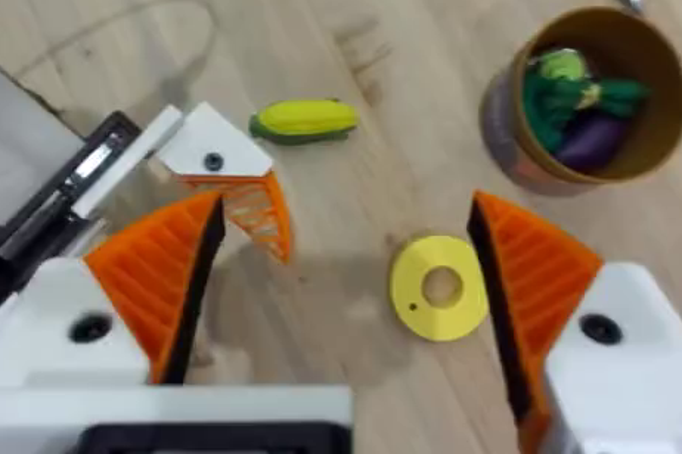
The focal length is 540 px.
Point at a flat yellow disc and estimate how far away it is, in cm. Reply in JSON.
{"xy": [439, 285], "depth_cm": 47.1}
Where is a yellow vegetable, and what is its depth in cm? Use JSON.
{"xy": [306, 118], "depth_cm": 44.6}
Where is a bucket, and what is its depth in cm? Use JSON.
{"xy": [598, 100], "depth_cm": 43.3}
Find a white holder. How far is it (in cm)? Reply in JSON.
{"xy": [210, 156], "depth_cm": 29.2}
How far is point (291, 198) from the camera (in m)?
0.469
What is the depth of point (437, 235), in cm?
47.7
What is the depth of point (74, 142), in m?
0.267
